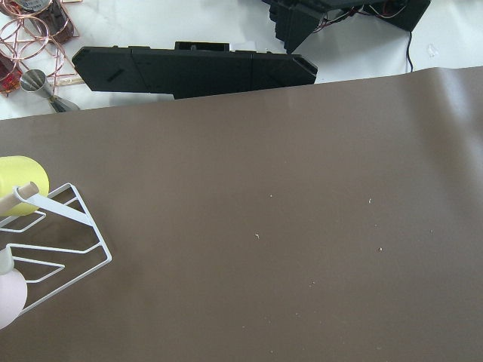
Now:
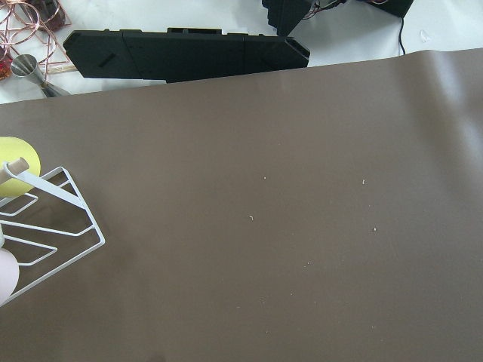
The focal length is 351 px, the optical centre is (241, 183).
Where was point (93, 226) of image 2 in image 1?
[101, 243]
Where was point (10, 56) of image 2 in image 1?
[19, 69]
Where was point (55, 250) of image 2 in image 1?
[62, 267]
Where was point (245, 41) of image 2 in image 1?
[253, 59]
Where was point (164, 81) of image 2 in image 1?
[171, 96]
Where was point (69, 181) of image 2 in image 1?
[76, 197]
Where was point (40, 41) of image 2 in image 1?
[49, 53]
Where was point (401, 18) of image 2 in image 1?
[409, 32]
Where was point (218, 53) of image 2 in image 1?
[225, 70]
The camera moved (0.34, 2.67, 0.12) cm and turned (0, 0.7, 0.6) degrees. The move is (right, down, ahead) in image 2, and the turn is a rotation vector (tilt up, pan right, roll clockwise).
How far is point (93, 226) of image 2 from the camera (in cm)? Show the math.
In image 1: (101, 243)
Lens distortion: small
Corrected for the turn = (101, 243) rotated by (0, -0.7, -0.6) degrees = (97, 245)
Parallax in y = 245 - 226 = 19 px
Pixels from centre = 245 - 183 = 62 px
Depth = (focal length * move down - pixels from centre * move ahead) / parallax = (351 * 2.67 - 62 * 0.12) / 19 = (937.17 - 7.44) / 19 = 929.73 / 19 = 48.9 cm
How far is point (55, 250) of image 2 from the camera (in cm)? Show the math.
In image 1: (62, 267)
Lens distortion: small
Corrected for the turn = (62, 267) rotated by (0, -0.7, -0.6) degrees = (57, 269)
Parallax in y = 269 - 250 = 19 px
Pixels from centre = 269 - 183 = 86 px
Depth = (focal length * move down - pixels from centre * move ahead) / parallax = (351 * 2.67 - 86 * 0.12) / 19 = (937.17 - 10.32) / 19 = 926.85 / 19 = 48.8 cm
